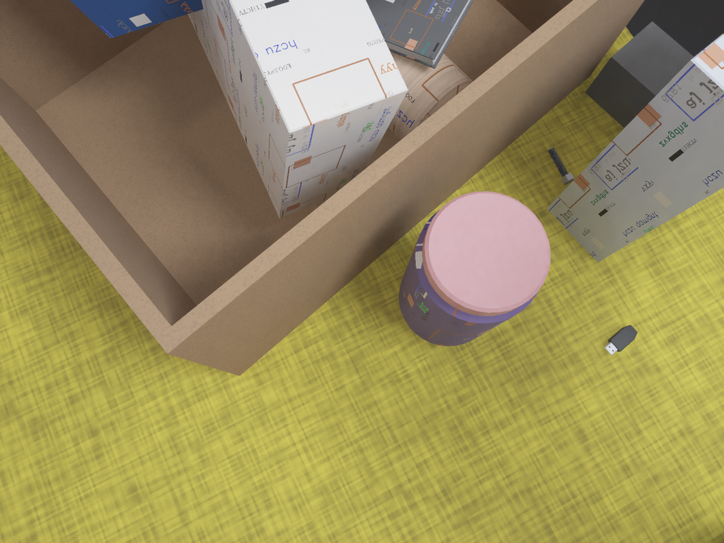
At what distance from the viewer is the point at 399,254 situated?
44.4cm

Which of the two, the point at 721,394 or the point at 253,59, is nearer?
the point at 253,59

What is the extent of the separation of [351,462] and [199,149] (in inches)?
11.17

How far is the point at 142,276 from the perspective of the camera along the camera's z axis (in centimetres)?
29.2

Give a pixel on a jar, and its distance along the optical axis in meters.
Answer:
[473,268], 0.297 meters

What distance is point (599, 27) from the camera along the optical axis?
365 mm

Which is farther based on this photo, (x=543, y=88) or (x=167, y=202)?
(x=167, y=202)

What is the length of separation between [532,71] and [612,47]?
0.745 feet

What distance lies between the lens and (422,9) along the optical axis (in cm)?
39.1

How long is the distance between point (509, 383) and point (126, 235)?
0.30 m

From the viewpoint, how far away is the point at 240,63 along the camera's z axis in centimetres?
29.1

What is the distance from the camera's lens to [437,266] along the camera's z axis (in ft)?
0.97

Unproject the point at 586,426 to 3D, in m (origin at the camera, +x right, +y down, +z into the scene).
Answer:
(0.171, 0.118, 0.413)

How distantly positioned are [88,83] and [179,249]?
0.580 ft

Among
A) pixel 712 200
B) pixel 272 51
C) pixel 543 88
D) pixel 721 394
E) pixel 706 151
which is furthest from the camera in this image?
pixel 712 200

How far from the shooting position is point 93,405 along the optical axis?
0.41 meters

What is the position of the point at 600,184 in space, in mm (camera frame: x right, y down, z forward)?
(166, -61, 378)

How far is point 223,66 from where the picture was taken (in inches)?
13.87

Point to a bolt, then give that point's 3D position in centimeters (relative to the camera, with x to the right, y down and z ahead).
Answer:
[561, 167], at (16.8, -8.8, 45.9)
